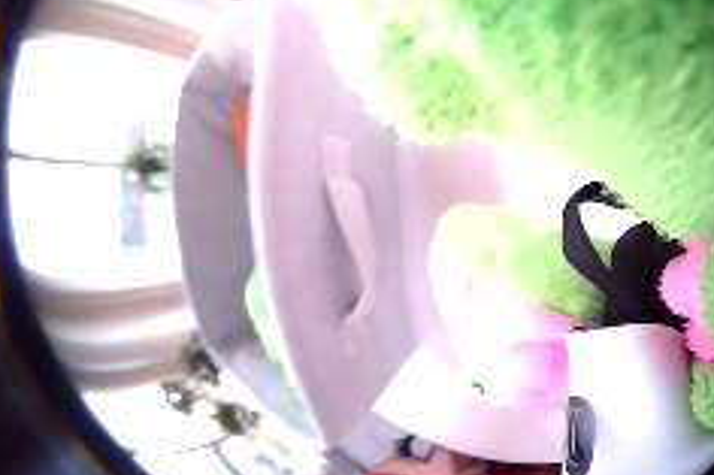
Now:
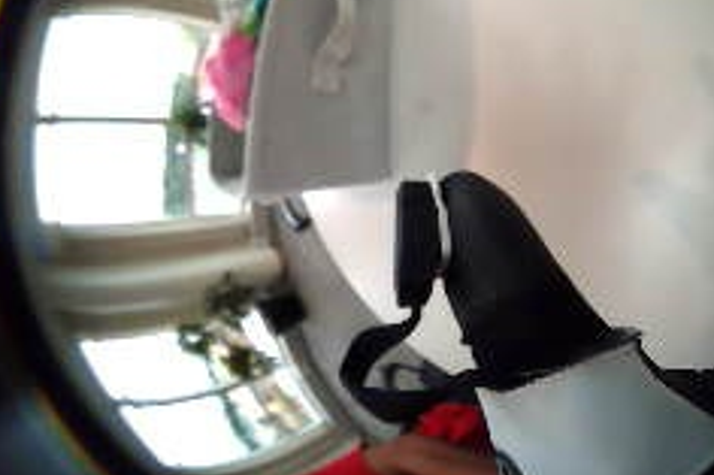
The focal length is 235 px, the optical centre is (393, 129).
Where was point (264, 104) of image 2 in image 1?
[322, 369]
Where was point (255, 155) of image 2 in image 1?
[324, 400]
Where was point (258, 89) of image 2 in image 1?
[314, 363]
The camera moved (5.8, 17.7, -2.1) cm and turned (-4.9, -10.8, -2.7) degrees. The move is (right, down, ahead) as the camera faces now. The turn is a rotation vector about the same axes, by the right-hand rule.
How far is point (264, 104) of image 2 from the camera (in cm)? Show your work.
Same point in image 1: (322, 369)
Lens distortion: too large to triangulate
Estimated depth ~ 15.6 cm
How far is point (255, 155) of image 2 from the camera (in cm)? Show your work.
Same point in image 1: (324, 400)
Lens distortion: too large to triangulate
Estimated depth ~ 15.2 cm
